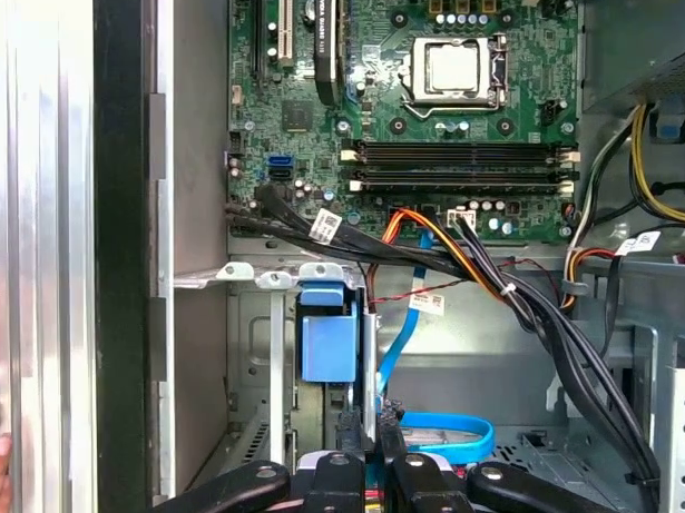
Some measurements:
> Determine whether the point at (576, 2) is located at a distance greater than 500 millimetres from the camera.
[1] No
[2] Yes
1
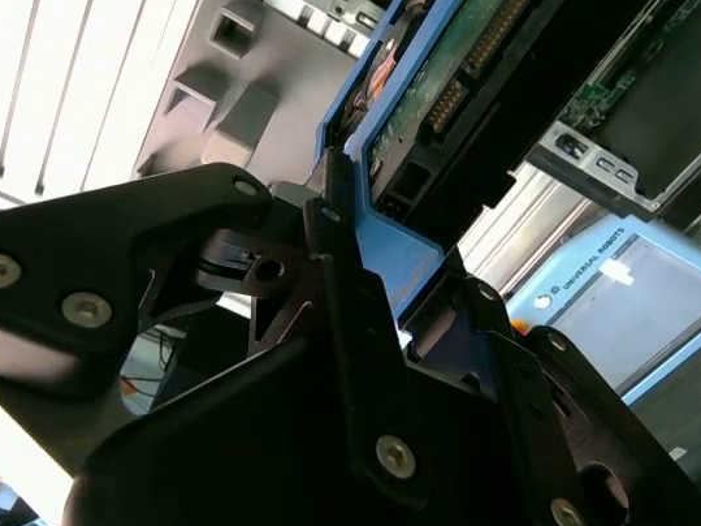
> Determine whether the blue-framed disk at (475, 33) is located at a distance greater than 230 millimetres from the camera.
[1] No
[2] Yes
1
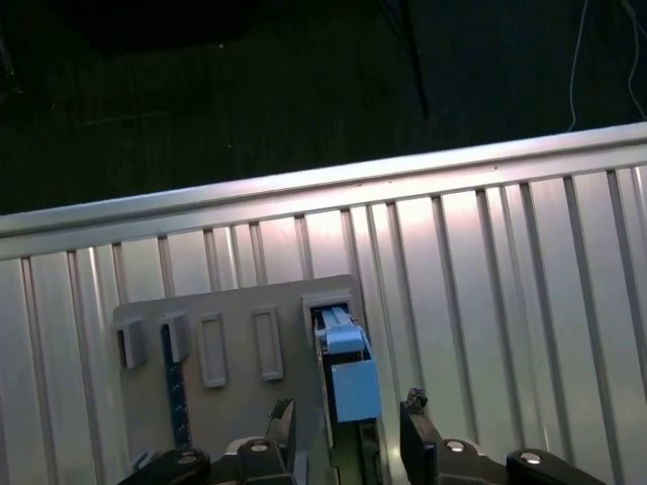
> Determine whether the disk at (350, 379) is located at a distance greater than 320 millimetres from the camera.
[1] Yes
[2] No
2
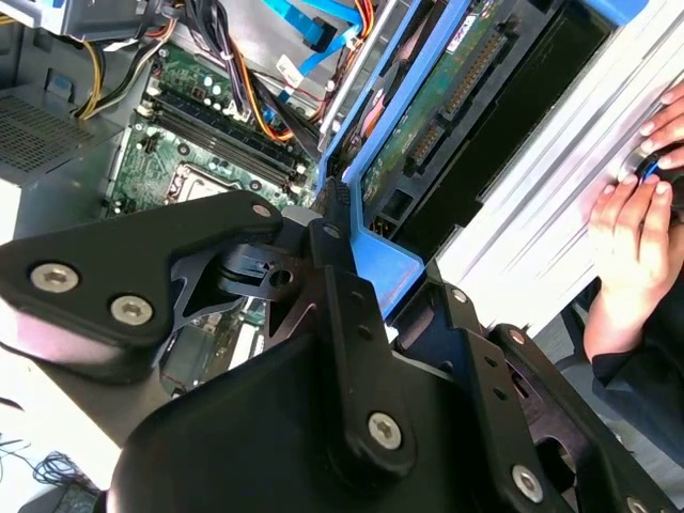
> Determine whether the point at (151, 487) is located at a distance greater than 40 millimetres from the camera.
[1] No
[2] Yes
2
